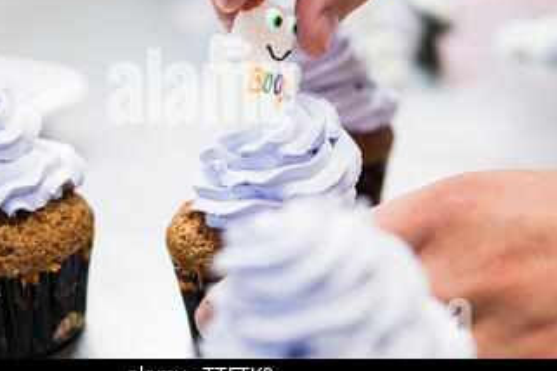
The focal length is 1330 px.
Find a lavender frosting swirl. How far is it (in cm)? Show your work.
Location: (323, 292)
Endpoints: (216, 267), (469, 337)
Apparent size = sqrt((469 - 216)^2 + (337 - 267)^2) = 263 px
Real size: about 6.8 cm
Depth = focal length * real size / apparent size = 1330 * 6.8 / 263 = 34.4 cm
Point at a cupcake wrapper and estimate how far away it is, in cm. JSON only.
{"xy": [13, 311], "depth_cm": 49.1}
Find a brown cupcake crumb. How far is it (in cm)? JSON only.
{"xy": [2, 241], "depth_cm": 48.1}
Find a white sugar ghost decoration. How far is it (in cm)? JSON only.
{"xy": [255, 63], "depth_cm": 47.1}
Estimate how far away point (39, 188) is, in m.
0.494
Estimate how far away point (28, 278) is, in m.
0.488
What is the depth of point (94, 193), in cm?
60.9
